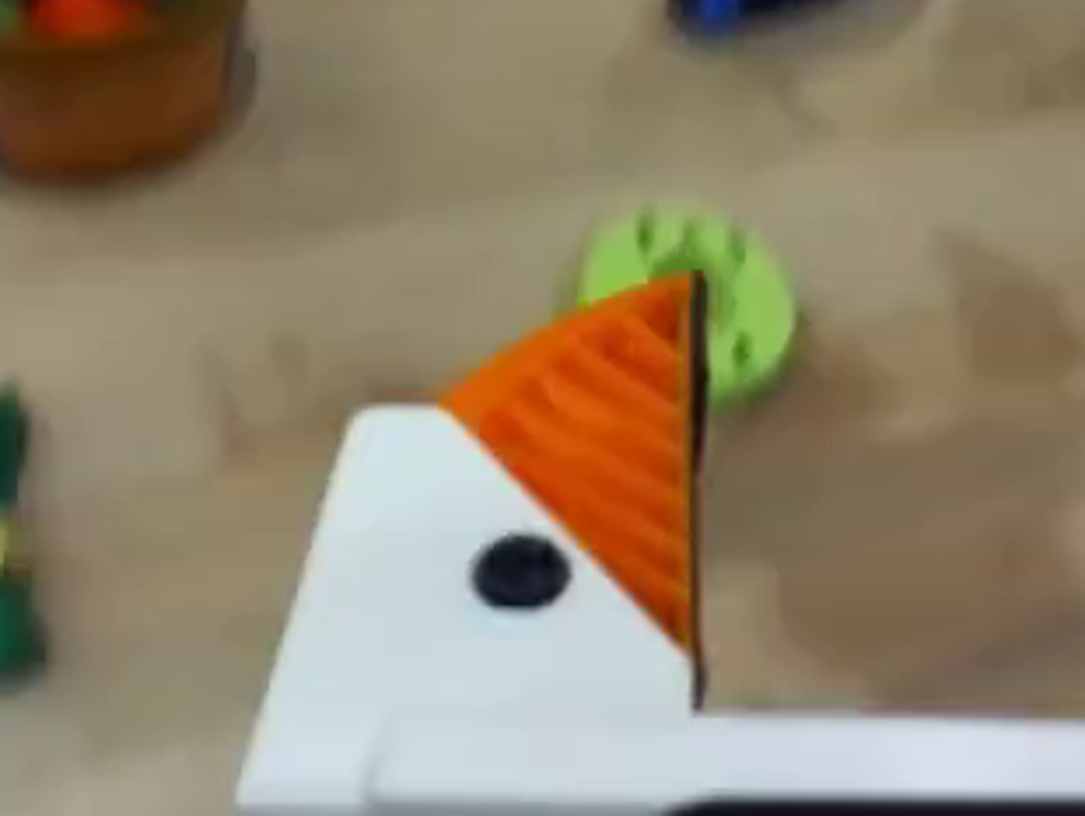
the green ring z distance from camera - 20.2 in
